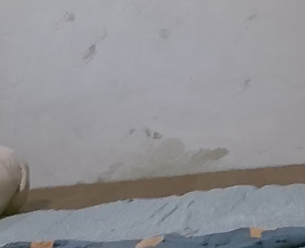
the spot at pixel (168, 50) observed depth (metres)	1.75
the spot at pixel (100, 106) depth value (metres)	1.84
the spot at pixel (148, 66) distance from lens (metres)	1.78
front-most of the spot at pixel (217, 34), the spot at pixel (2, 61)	spot at pixel (217, 34)
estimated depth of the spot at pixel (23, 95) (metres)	1.96
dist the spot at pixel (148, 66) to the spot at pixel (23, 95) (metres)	0.75
